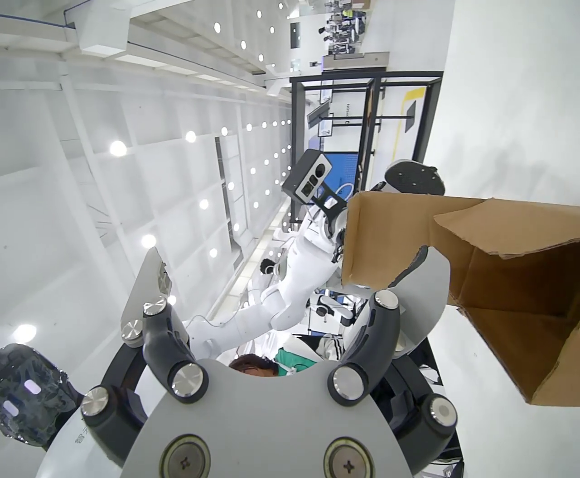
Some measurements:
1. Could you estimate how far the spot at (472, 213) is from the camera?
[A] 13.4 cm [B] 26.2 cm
[A] 13.4 cm
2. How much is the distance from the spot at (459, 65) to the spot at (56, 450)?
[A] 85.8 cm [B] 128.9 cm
[A] 85.8 cm
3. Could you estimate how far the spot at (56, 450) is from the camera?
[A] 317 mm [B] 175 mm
[A] 317 mm
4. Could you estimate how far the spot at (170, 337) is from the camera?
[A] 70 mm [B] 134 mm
[A] 70 mm
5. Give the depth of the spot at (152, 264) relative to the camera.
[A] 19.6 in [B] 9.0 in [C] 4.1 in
[C] 4.1 in
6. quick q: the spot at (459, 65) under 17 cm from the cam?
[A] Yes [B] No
[B] No
